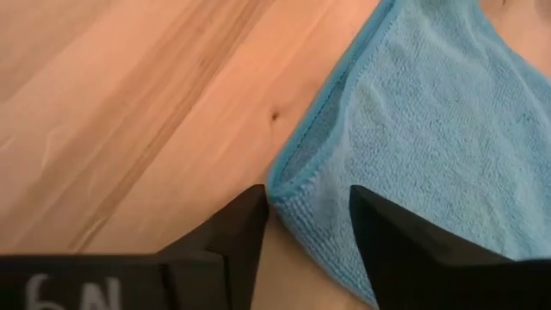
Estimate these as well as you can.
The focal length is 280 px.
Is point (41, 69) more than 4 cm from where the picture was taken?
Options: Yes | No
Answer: Yes
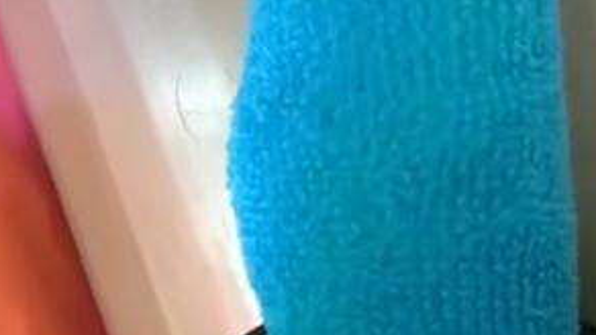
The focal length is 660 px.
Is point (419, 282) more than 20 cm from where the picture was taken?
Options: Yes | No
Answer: No
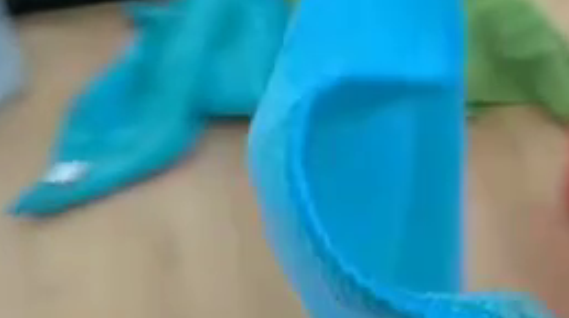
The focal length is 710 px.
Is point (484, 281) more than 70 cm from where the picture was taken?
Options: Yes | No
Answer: No
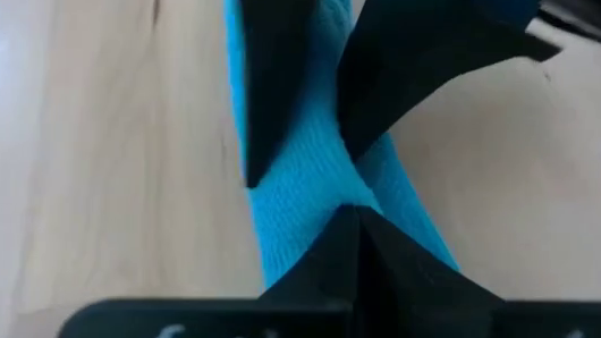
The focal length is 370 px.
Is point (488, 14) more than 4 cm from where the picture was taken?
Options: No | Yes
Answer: Yes
